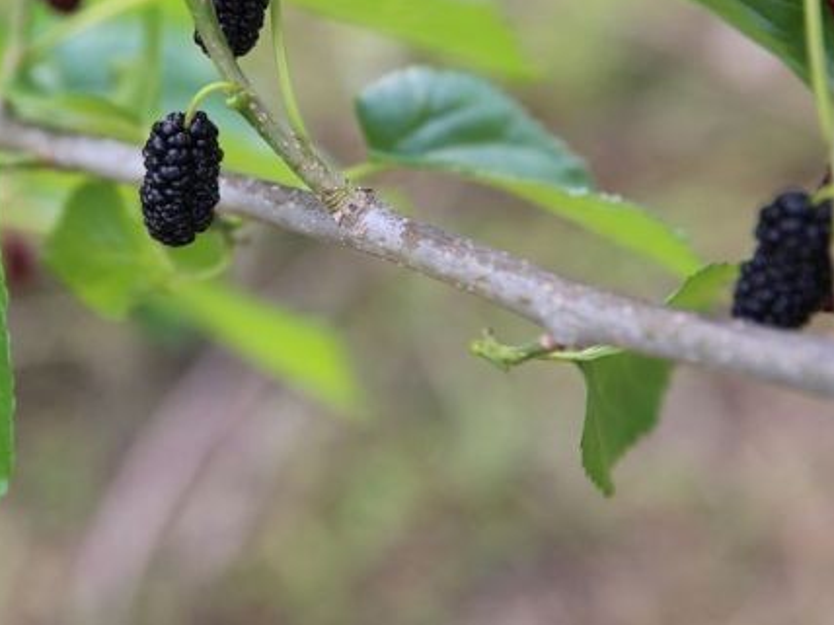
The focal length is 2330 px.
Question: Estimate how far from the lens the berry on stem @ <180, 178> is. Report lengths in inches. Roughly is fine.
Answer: Roughly 15in.

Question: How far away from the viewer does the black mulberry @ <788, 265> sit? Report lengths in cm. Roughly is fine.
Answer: I'd say 34cm.

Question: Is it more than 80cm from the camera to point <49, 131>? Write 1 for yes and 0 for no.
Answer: 0

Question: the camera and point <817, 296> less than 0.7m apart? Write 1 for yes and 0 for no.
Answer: 1

